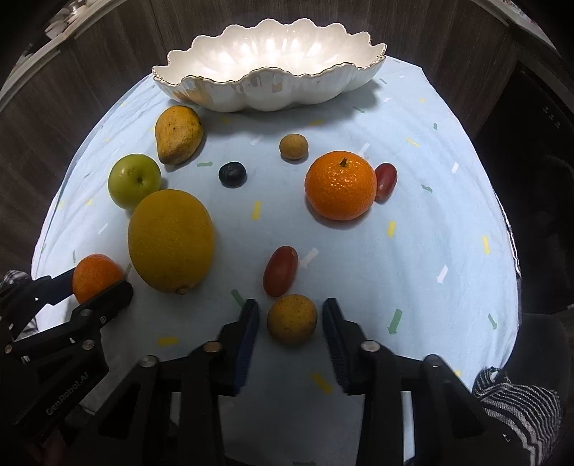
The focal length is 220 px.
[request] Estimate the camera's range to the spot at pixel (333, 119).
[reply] ~188 mm
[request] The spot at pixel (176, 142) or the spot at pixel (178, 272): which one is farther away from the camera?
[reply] The spot at pixel (176, 142)
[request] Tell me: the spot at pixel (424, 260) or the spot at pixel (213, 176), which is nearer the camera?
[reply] The spot at pixel (424, 260)
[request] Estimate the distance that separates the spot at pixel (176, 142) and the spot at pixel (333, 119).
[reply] ~147 mm
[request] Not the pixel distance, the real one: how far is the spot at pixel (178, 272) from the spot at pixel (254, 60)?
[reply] ~338 mm
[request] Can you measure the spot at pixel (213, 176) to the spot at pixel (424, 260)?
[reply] ~170 mm
